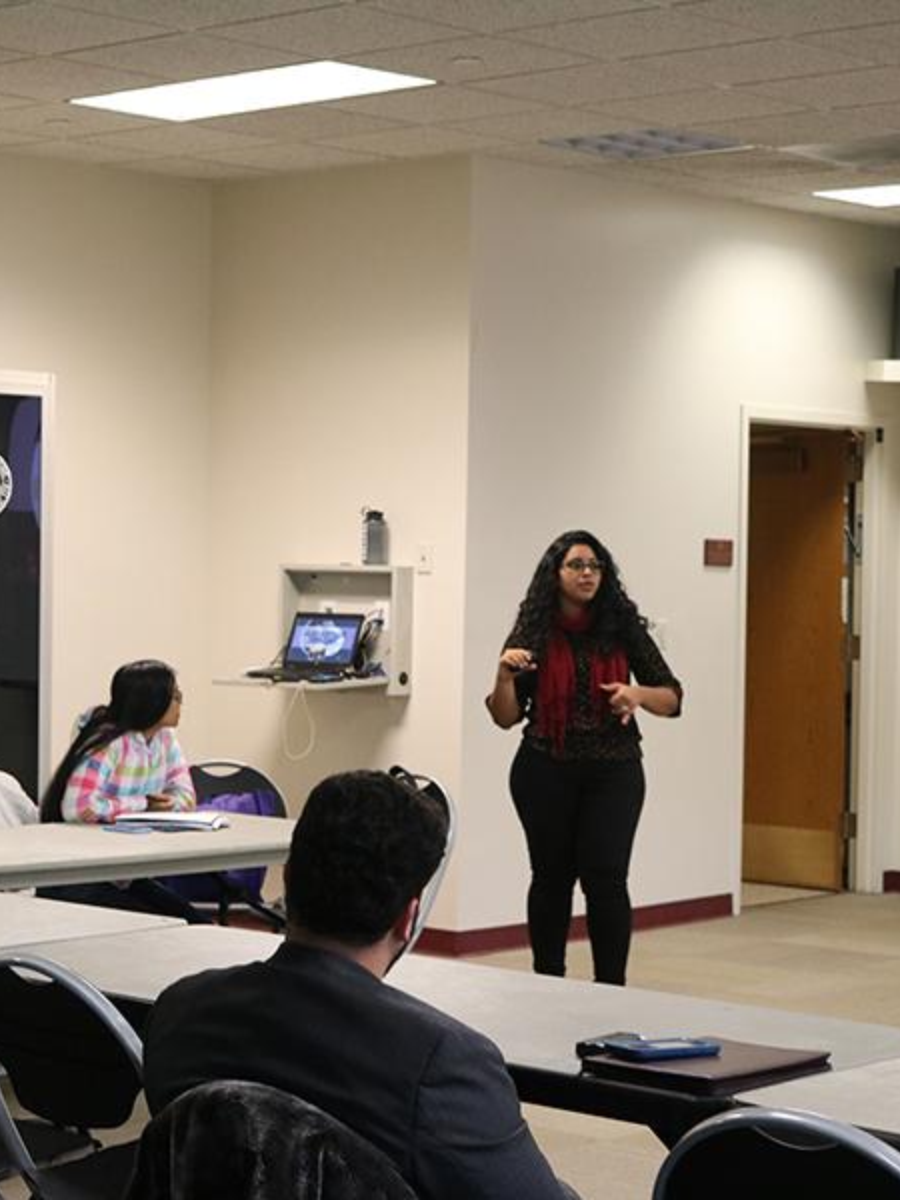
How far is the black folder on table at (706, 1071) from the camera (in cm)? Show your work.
Edges: (581, 1066), (830, 1066)
True span ≈ 35.4 cm
Apparent span = 830 - 581 = 249 px
Focal length ≈ 2420 px
Depth = focal length × true span / apparent span = 2420 × 35.4 / 249 = 344.0 cm
